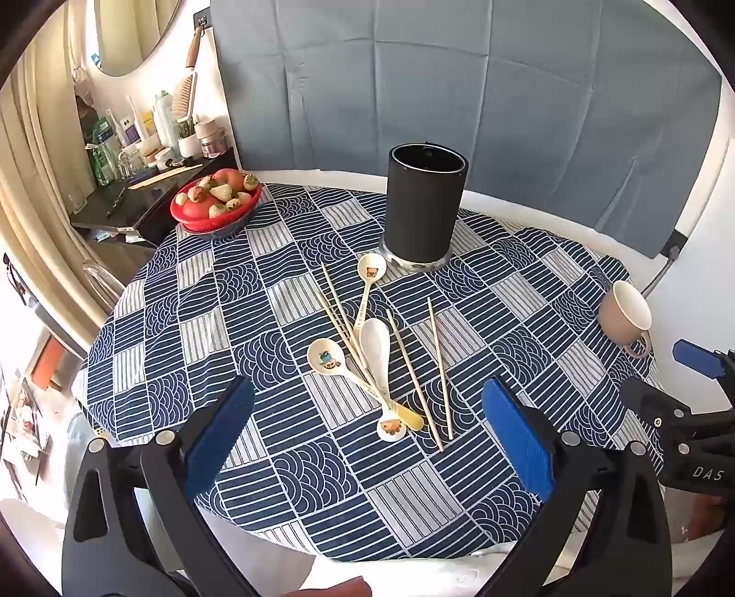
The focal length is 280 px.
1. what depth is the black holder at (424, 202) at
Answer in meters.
The black holder at (424, 202) sits about 0.336 m away.
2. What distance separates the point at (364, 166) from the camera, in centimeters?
The camera is 58.8 cm from the point at (364, 166).
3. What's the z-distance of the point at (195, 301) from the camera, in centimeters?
Close to 38.1 cm.
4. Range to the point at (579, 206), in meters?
Around 0.480 m.
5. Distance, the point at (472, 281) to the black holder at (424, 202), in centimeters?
About 14.9 cm apart.
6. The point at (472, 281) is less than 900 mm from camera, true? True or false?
True.
